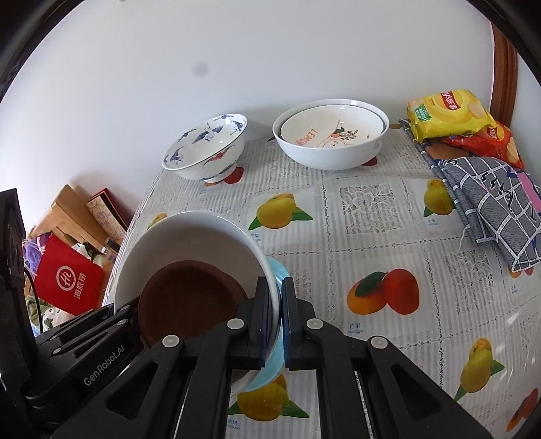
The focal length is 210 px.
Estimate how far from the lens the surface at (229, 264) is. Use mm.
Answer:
133
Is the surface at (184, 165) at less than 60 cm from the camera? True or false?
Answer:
true
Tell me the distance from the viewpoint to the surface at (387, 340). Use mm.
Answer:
64
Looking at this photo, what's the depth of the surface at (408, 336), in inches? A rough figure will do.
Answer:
6
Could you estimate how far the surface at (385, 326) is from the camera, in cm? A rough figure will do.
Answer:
18
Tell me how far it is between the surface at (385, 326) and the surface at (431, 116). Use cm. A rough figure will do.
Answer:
35
